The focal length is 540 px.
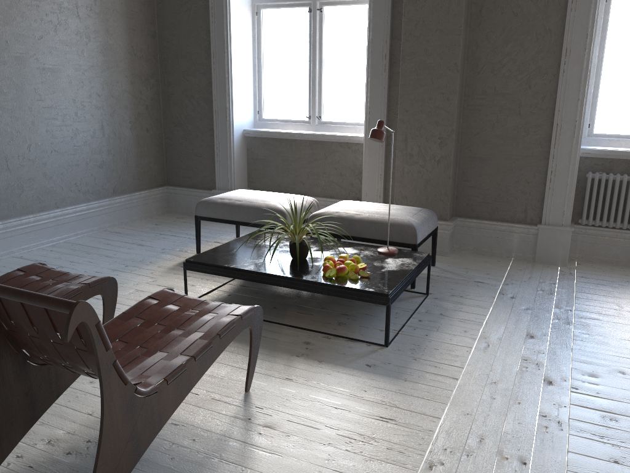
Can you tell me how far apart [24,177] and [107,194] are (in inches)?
33.3

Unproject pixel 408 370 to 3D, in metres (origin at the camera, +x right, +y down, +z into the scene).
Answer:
(0.34, 0.64, 2.62)

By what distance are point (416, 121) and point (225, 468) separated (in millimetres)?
3149

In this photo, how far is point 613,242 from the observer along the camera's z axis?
4320mm

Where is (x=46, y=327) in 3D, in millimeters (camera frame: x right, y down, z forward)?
(-914, 284, 1705)

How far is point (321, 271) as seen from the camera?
3.10 metres

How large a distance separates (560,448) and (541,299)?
1644 mm

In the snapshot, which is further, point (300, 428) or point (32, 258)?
point (32, 258)

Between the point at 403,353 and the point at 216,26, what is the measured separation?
12.2ft

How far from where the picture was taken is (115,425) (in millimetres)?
1679

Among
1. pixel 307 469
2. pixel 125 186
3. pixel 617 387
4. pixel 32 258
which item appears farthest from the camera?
pixel 125 186

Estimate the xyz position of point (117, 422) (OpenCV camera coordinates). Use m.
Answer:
(-0.68, 0.57, 1.68)

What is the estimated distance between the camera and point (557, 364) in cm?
270

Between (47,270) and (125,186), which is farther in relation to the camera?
(125,186)

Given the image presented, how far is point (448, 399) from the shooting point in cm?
238

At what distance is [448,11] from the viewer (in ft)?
13.3

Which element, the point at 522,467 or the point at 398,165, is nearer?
the point at 522,467

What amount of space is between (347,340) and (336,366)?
0.29m

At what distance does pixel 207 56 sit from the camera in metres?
5.20

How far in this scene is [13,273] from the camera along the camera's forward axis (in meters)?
2.74

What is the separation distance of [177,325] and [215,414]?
0.40m

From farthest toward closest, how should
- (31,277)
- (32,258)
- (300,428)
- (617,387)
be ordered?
(32,258)
(31,277)
(617,387)
(300,428)

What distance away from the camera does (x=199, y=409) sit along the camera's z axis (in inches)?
89.1
